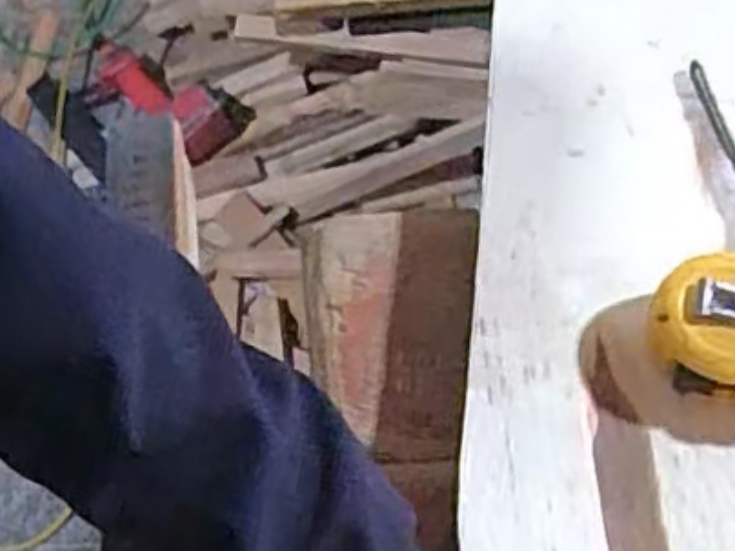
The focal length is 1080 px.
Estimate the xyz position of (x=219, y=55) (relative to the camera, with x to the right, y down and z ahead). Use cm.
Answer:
(-23.5, -34.7, 169.1)

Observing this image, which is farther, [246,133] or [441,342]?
[246,133]

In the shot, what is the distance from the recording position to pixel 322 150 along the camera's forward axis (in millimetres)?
1607

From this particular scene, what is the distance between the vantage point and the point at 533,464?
1.649ft

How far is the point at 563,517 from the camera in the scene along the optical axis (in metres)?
0.492

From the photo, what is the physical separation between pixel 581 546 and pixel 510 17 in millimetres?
316

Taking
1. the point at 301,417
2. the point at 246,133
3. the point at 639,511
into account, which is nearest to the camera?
the point at 301,417

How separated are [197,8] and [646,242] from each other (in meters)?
1.308

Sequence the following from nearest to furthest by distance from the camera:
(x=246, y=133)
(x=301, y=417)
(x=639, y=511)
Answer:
(x=301, y=417), (x=639, y=511), (x=246, y=133)

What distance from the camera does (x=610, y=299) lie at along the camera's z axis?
54.4 cm

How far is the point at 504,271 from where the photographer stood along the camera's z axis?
549 mm

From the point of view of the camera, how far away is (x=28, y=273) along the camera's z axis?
0.333 metres

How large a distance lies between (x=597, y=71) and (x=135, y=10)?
1387 mm

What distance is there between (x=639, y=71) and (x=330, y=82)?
1.006 meters

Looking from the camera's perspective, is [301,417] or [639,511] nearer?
[301,417]

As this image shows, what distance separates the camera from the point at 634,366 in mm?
512

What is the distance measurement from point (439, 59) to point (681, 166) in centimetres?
84.5

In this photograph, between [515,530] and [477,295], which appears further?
[477,295]

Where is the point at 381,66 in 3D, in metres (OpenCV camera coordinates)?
(0.017, -0.284, 1.475)

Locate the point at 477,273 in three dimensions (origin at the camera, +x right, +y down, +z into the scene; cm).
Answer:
(5.4, -0.1, 54.7)

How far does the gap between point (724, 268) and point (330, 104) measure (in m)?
1.123

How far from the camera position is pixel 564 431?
510mm

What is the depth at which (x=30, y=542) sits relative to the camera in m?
1.338
